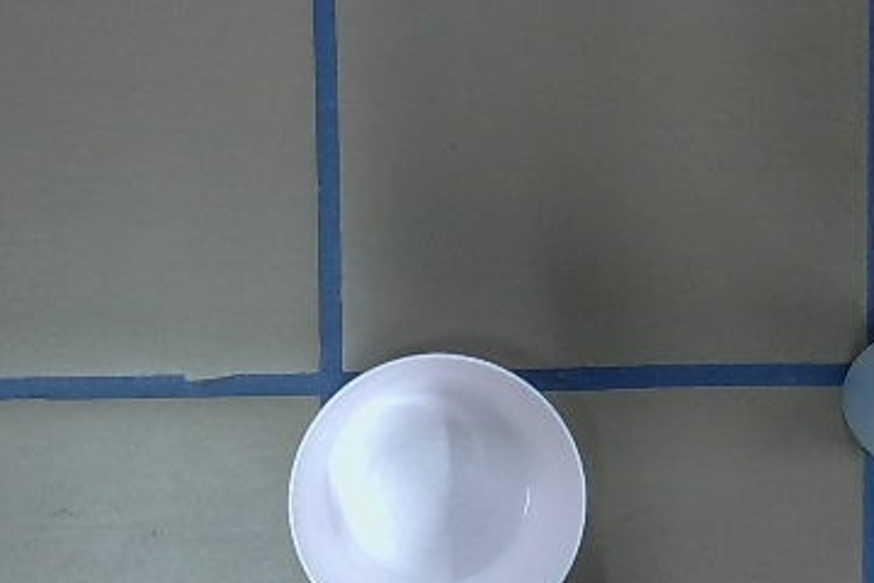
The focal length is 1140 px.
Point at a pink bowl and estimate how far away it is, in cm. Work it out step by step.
Location: (438, 501)
Edge pixels: (290, 502), (588, 502)
Apparent size = 588 − 290 = 298 px
True size ≈ 12.2 cm
Distance = focal length × true size ÷ apparent size = 1140 × 12.2 ÷ 298 = 46.7 cm
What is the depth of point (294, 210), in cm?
48.5
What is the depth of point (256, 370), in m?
0.491
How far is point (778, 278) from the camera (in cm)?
48.8
